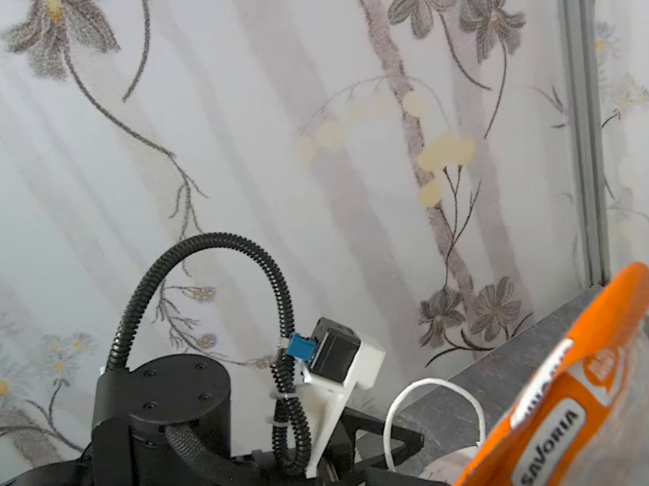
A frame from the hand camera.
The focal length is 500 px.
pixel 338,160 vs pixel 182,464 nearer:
pixel 182,464
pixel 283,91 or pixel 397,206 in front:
pixel 283,91
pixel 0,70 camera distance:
527 mm
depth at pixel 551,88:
688 mm
